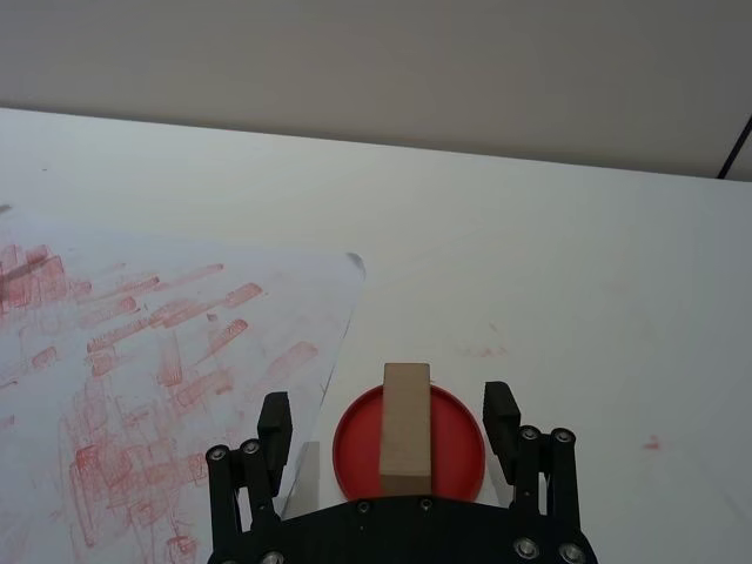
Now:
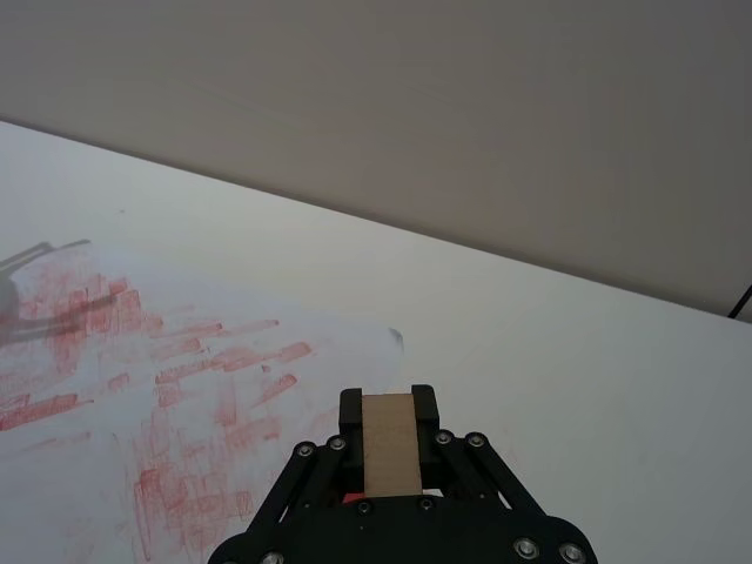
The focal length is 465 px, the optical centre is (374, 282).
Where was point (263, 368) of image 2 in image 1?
[209, 317]
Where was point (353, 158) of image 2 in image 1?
[284, 73]
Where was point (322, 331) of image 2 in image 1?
[272, 268]
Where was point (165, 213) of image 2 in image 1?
[84, 169]
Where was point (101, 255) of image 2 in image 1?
[15, 224]
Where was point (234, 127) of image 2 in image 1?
[147, 60]
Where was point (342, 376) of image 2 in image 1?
[297, 315]
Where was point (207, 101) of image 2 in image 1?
[109, 33]
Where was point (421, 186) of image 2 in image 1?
[365, 93]
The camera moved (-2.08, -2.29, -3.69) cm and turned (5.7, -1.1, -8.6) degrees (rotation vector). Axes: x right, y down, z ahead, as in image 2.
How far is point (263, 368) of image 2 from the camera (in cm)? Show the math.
Match in image 1: (209, 317)
Lens distortion: small
With the camera's turn undone = (209, 317) rotated by (-5.7, 1.1, 8.6) degrees = (211, 339)
Parallax in x = 211 − 263 = -52 px
Pixels from centre = 211 − 374 = -163 px
Depth = (focal length × move right − pixels from centre × move ahead) ÷ parallax = (465 × (-2.08) − (-163) × (-3.69)) ÷ (-52) = (-967.2 − 601.47) ÷ (-52) = -1568.67 ÷ (-52) = 30.2 cm
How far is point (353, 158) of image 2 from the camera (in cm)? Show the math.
Match in image 1: (284, 73)
Lens distortion: small
With the camera's turn undone = (284, 73) rotated by (-5.7, 1.1, 8.6) degrees = (324, 117)
Parallax in y = 117 − 158 = -41 px
Pixels from centre = 117 − 282 = -165 px
Depth = (focal length × move down − pixels from centre × move ahead) ÷ parallax = (465 × (-2.29) − (-165) × (-3.69)) ÷ (-41) = (-1064.85 − 608.85) ÷ (-41) = -1673.7 ÷ (-41) = 40.8 cm
